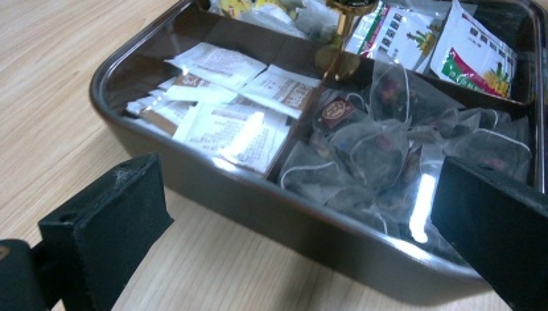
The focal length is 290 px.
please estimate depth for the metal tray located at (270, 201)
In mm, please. The metal tray located at (270, 201) sits about 135 mm away.
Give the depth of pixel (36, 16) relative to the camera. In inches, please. About 12.7 in from the camera.
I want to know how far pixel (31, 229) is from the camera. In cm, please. Roughly 18.3 cm.
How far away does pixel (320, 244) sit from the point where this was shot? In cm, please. Approximately 14.7 cm.
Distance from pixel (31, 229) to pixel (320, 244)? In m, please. It's about 0.185 m.
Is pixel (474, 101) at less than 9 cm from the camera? no
